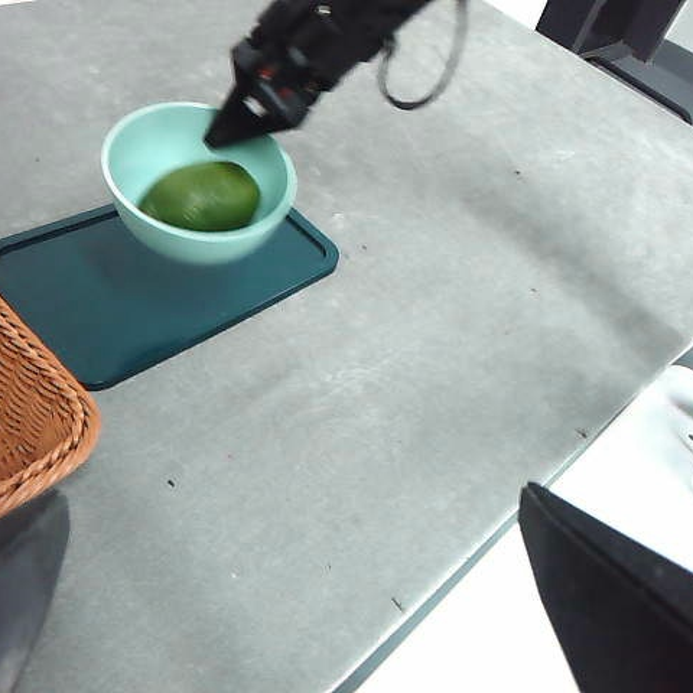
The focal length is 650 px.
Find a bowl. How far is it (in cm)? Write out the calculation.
Location: (134, 152)
Endpoints: (105, 136), (276, 228)
Apparent size = √((276 - 105)² + (228 - 136)²) = 194 px
True size ≈ 13.7 cm
Distance from the camera = focal length × true size / apparent size = 650 × 13.7 / 194 = 45.9 cm
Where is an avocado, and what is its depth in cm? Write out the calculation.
Location: (201, 195)
Endpoints: (143, 197), (260, 197)
Apparent size = 260 - 143 = 117 px
True size ≈ 9.0 cm
Distance from the camera = focal length × true size / apparent size = 650 × 9.0 / 117 = 50.0 cm
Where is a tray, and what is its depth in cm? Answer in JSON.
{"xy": [114, 296], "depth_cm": 50.8}
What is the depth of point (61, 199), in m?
0.572
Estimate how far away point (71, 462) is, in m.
0.347
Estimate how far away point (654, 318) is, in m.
0.630
